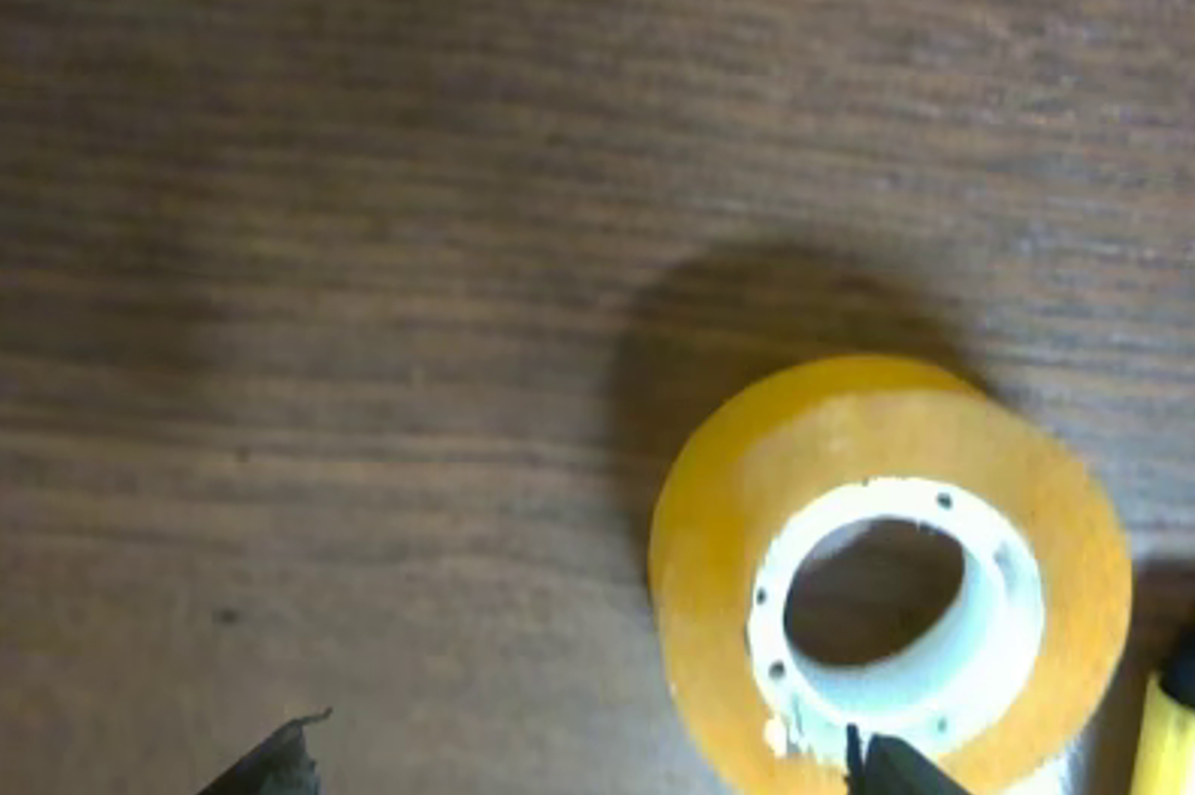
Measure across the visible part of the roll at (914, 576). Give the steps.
Real size: about 5.5 cm
Endpoints: (659, 620), (1124, 541)
Size in the image = sqrt((1124 - 659)^2 + (620 - 541)^2) = 472 px
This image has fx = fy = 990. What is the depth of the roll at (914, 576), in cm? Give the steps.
Distance = focal length * real size / size in the image = 990 * 5.5 / 472 = 11.5 cm
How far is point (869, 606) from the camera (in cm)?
13.2
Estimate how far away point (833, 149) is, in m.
0.12
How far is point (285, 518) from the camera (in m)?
0.13
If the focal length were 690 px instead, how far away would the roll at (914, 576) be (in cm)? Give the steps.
Distance = focal length * real size / size in the image = 690 * 5.5 / 472 = 8.0 cm
